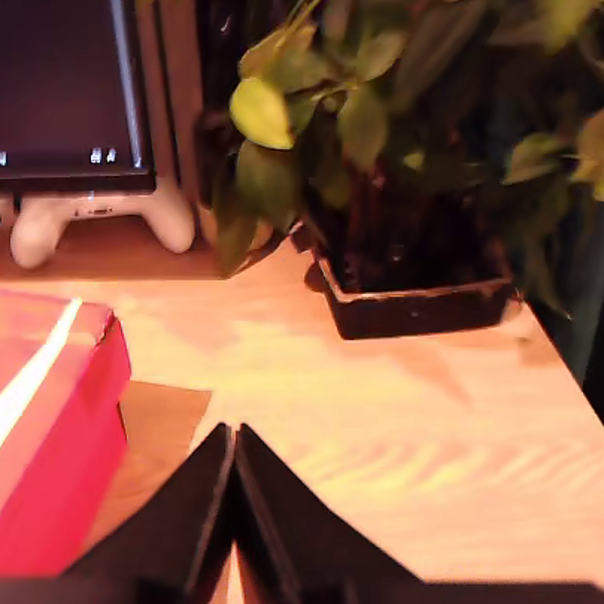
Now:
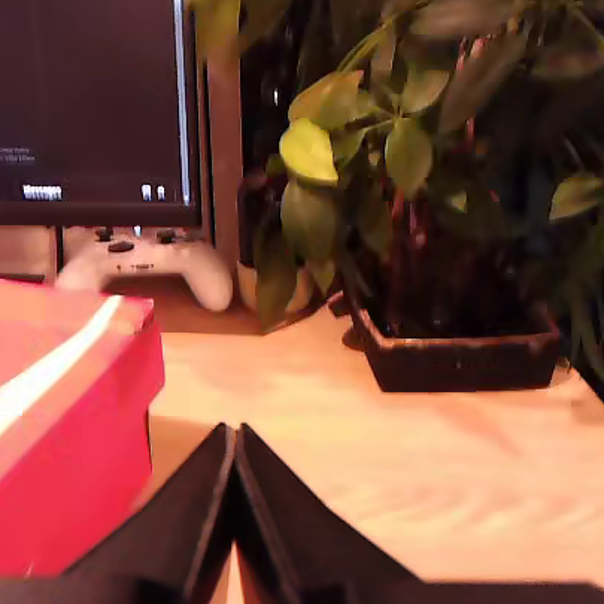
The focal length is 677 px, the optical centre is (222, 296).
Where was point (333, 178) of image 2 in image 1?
[287, 145]
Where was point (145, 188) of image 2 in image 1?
[94, 153]
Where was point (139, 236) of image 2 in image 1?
hidden
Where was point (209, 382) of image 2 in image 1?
[176, 336]
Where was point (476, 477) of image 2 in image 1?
[428, 429]
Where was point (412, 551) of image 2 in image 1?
[369, 511]
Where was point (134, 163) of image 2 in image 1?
[81, 126]
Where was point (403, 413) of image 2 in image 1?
[362, 362]
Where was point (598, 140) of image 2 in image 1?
[556, 98]
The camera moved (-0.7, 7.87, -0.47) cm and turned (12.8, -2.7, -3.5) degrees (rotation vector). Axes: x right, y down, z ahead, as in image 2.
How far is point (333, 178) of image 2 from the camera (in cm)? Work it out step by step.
Match in image 1: (287, 145)
Lens distortion: small
Without the rotation = (287, 145) rotated by (-12.8, 2.7, 3.5) degrees = (322, 303)
Disparity in y = 303 - 178 = 125 px
Pixels from centre = 303 - 296 = 7 px
Depth = (focal length * move down - pixels from centre * move ahead) / disparity = (677 * 7.87 - 7 * (-0.47)) / 125 = (5327.99 - (-3.29)) / 125 = 5331.28 / 125 = 42.7 cm
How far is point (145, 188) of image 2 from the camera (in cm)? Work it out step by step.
Match in image 1: (94, 153)
Lens distortion: small
Without the rotation = (94, 153) rotated by (-12.8, 2.7, 3.5) degrees = (134, 300)
Disparity in y = 300 - 188 = 112 px
Pixels from centre = 300 - 296 = 4 px
Depth = (focal length * move down - pixels from centre * move ahead) / disparity = (677 * 7.87 - 4 * (-0.47)) / 112 = (5327.99 - (-1.88)) / 112 = 5329.87 / 112 = 47.6 cm
